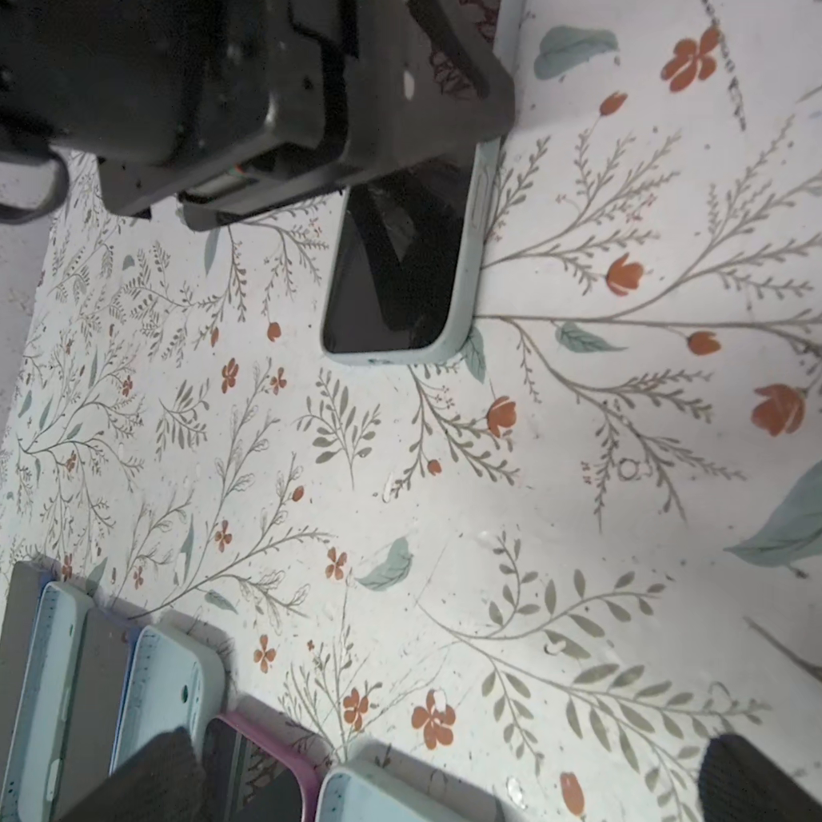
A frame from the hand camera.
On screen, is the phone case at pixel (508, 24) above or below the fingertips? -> Above
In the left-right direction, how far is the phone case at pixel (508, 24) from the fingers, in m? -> 0.023 m right
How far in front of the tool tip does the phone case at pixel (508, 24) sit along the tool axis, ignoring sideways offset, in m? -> Around 0.186 m
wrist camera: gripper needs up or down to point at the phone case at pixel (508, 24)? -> Up
